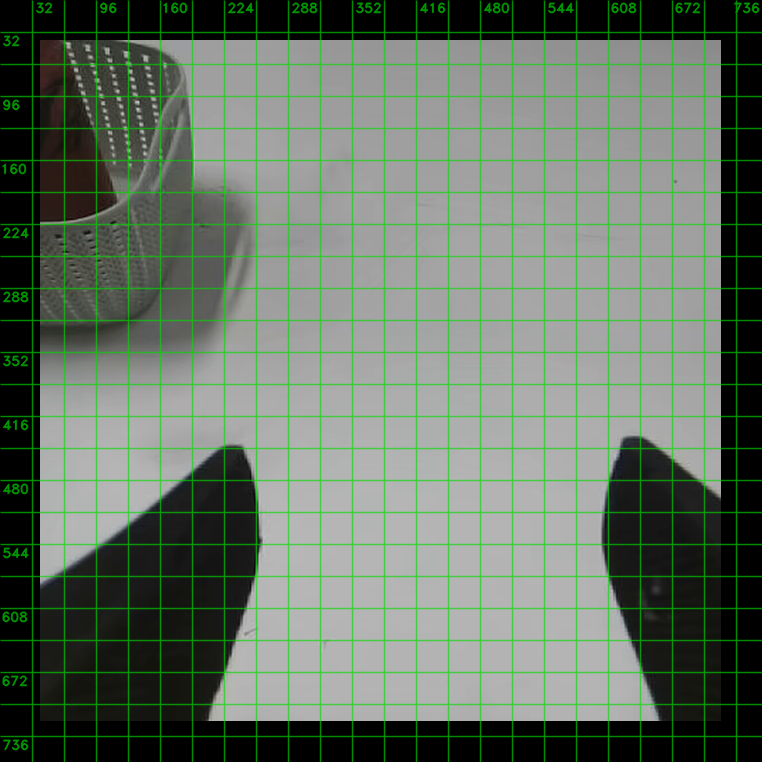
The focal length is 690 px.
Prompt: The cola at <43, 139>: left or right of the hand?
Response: left

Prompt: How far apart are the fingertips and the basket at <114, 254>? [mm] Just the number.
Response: 269

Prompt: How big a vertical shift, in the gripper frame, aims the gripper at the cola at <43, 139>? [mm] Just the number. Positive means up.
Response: 30

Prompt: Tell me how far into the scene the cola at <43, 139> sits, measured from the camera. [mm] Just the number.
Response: 320

